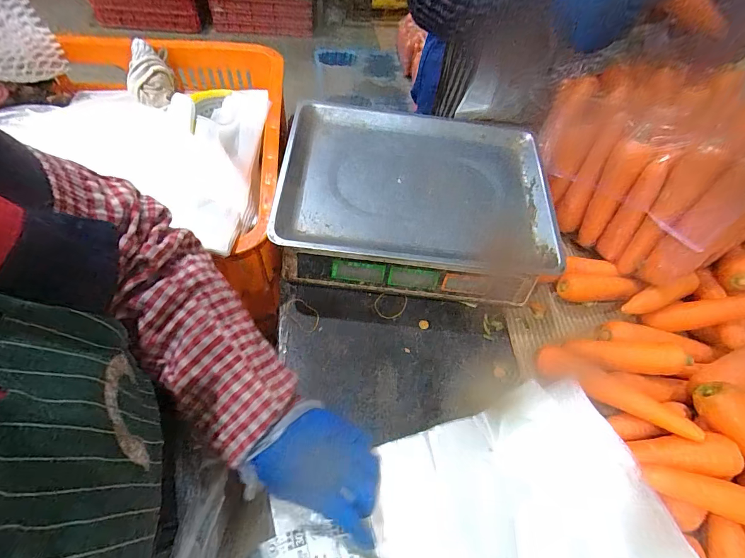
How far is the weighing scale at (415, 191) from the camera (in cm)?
50.2
